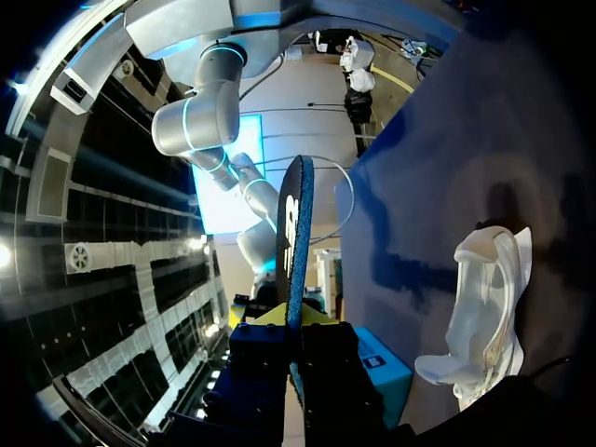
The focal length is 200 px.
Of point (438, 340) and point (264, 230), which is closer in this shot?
point (438, 340)

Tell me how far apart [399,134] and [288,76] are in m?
2.427

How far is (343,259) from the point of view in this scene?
3.204ft

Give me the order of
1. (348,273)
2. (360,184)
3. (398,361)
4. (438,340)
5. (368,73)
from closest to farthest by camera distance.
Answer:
(438,340) < (398,361) < (360,184) < (348,273) < (368,73)

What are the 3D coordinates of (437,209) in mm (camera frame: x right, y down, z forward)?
(269, -37, 306)

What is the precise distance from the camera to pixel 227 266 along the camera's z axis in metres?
2.278

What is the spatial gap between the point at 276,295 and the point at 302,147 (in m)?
2.141

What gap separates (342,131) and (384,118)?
63.4cm

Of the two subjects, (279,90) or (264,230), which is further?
(279,90)

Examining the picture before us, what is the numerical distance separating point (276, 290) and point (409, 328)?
35.9 cm

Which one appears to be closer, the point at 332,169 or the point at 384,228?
the point at 384,228

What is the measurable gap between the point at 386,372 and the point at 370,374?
0.136 ft

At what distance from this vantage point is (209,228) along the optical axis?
5.753 feet

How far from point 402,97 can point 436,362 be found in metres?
1.843

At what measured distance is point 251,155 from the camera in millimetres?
1555

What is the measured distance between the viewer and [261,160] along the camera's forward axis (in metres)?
1.578

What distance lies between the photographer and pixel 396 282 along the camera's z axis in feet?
1.549

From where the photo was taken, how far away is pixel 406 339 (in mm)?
392

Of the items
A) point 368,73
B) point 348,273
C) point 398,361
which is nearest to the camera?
point 398,361

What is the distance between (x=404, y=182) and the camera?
0.410m

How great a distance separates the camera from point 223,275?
229.1 centimetres

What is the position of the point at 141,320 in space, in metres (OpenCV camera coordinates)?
(-4.069, 2.428, 3.525)

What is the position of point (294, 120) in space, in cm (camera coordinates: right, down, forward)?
(-1.9, -129.7, 212.5)
